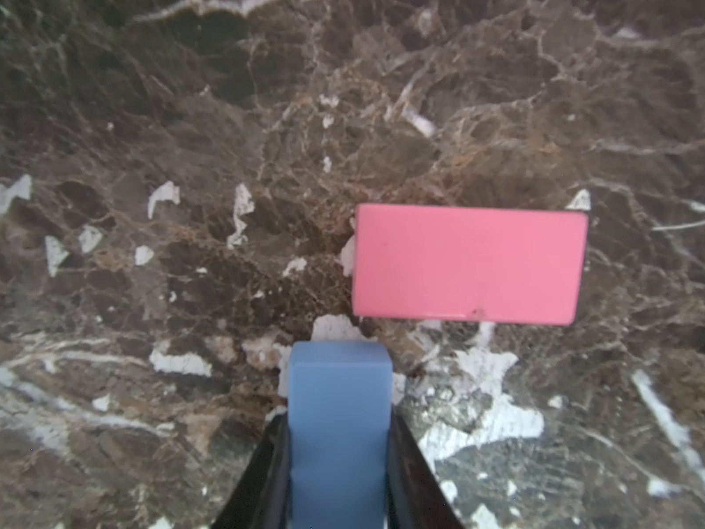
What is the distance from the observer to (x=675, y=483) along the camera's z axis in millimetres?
109

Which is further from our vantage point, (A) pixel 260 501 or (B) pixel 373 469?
(B) pixel 373 469

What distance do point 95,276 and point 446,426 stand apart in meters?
0.124

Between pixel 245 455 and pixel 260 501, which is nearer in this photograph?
pixel 260 501

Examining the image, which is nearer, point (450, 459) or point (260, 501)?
point (260, 501)

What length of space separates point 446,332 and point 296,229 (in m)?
0.057

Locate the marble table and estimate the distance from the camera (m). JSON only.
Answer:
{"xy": [108, 137], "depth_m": 0.086}

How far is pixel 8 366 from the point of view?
0.094 meters

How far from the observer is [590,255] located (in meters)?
0.096

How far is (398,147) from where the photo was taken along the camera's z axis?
0.090m

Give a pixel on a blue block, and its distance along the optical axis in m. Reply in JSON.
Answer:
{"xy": [340, 385], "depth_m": 0.079}

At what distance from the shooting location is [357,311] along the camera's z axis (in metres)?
0.080

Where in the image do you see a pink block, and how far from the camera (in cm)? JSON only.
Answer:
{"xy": [467, 265], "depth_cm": 8.0}

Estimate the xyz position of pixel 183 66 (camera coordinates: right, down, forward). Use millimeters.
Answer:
(-50, -54, 84)

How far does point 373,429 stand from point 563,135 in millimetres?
97

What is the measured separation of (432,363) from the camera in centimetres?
9.9

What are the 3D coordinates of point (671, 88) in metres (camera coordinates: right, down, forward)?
(0.092, -0.048, 0.091)

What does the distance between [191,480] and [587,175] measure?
161 millimetres

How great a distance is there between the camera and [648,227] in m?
0.096

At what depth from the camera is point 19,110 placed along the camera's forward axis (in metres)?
0.083
